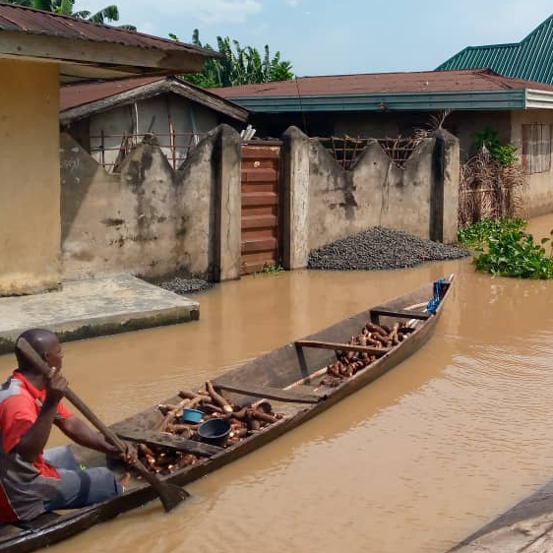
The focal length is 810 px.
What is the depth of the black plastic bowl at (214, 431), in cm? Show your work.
Edge pixels: (196, 431), (231, 431)
True size ≈ 25.0 cm
Size in pixels = 231 − 196 = 35 px
Distance from the camera = focal length × true size / size in pixels = 810 × 25.0 / 35 = 578.6 cm
